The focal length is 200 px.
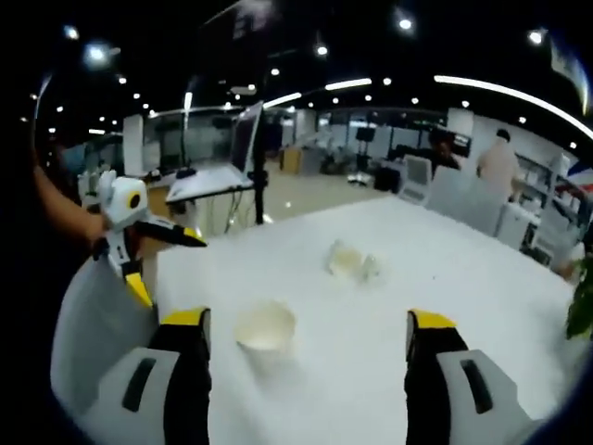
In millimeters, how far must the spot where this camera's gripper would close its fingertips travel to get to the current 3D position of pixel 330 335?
206

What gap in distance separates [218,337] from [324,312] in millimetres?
194

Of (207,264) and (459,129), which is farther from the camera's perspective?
(459,129)

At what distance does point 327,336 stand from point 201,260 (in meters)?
0.358

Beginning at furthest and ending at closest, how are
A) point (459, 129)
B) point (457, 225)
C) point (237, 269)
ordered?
point (459, 129) → point (457, 225) → point (237, 269)

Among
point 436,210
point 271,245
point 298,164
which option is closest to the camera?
point 271,245

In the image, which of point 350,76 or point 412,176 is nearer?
point 412,176

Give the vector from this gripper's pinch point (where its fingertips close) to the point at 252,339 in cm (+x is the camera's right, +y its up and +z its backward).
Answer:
(-6.8, -6.5, -4.9)

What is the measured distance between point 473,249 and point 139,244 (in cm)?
97.7

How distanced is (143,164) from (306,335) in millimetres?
6186

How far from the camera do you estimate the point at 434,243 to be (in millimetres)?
597

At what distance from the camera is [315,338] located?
11.04 inches

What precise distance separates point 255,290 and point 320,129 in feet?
18.371

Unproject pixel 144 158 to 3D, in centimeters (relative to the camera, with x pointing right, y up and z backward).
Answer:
(-454.6, 190.0, -387.6)

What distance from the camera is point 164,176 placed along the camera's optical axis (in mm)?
1535

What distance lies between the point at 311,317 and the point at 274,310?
13.4cm

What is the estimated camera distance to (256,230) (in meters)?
0.623

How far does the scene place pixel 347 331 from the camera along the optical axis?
0.967 ft

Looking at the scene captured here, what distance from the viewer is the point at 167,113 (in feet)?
12.275

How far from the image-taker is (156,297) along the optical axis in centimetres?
30.7

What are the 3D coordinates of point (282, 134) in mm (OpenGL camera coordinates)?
(-701, 2680, -5347)

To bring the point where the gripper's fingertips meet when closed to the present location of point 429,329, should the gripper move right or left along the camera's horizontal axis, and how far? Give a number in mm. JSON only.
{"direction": "right", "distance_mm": 51}

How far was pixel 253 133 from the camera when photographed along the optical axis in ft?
1.623

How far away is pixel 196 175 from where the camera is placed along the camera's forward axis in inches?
27.25

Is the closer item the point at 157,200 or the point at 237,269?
the point at 237,269

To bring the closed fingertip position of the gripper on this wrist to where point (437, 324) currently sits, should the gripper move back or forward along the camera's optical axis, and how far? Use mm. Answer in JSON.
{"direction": "back", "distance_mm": 52}

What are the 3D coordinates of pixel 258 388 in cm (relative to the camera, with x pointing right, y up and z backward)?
(-6.4, -22.0, -19.1)
